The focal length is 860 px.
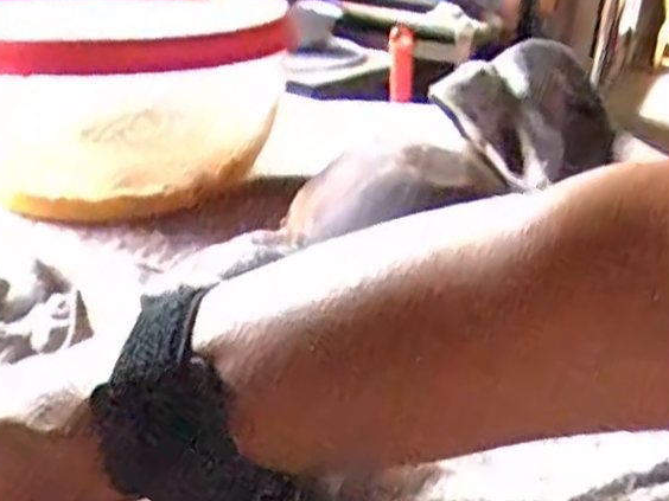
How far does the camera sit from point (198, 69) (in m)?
0.51

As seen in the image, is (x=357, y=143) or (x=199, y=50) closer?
(x=199, y=50)

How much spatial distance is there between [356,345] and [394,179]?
0.20m

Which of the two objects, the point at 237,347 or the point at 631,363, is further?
the point at 237,347

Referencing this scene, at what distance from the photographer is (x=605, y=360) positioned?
21.4 centimetres

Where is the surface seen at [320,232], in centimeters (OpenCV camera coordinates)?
(-0.6, -0.9, 42.4)

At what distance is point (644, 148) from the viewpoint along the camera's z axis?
25.57 inches

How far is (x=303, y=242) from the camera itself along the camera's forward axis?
0.43m

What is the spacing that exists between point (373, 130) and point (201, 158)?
350 mm

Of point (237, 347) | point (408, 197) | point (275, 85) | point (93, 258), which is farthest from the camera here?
point (275, 85)

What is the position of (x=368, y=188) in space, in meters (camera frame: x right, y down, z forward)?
(0.017, -0.030, 0.419)

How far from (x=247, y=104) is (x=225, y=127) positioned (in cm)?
2.1

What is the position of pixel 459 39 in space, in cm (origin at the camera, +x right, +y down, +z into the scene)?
(38.9, -65.5, 265.5)

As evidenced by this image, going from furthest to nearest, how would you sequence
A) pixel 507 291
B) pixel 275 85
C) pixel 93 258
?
pixel 275 85 > pixel 93 258 > pixel 507 291

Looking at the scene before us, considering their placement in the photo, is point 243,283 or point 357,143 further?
point 357,143

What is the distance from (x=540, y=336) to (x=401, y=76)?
0.70m

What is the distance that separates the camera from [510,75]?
64.1cm

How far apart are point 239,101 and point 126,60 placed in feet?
0.24

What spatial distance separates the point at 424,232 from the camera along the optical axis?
0.26 metres

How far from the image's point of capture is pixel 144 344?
9.97 inches

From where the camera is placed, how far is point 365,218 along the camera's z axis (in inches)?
16.56

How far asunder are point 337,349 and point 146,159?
1.015 ft

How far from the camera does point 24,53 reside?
1.518 ft
